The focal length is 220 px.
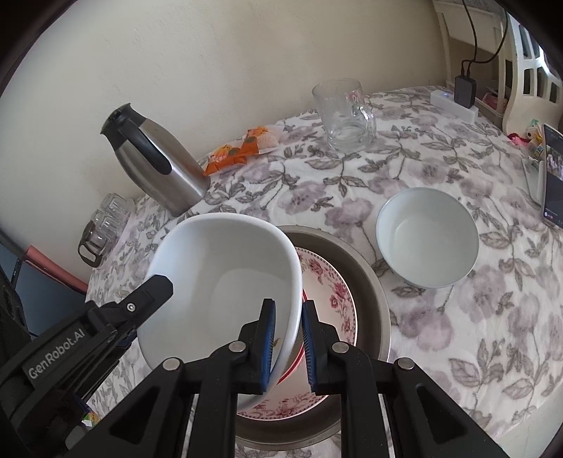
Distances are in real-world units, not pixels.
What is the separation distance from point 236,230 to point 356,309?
4.62 inches

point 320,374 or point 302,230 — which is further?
point 302,230

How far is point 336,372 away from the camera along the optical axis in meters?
0.068

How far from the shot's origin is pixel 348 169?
0.313 metres

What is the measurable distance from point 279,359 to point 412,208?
8.36 inches

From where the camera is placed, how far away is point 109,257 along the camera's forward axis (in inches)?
20.45

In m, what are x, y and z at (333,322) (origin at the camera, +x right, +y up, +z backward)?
(0.045, -0.070, -0.193)

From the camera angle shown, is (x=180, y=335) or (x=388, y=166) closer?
(x=180, y=335)

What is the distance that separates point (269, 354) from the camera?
0.083 metres

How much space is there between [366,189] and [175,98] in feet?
1.672

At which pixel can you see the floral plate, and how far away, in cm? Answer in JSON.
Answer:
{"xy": [338, 299], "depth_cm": 19.4}

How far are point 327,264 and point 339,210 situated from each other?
11.6cm

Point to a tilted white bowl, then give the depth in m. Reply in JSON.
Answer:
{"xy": [225, 278], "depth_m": 0.173}

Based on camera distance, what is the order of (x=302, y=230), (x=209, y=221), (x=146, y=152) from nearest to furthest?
(x=209, y=221) < (x=302, y=230) < (x=146, y=152)

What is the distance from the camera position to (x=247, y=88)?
422 millimetres

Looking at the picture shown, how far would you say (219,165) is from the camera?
0.416 meters

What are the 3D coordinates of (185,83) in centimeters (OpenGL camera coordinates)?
(-24.6, 40.6, -37.4)

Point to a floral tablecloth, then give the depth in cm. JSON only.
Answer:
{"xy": [440, 317], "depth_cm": 17.8}

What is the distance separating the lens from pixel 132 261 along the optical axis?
1.467 feet

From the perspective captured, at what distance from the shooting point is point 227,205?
0.377 meters
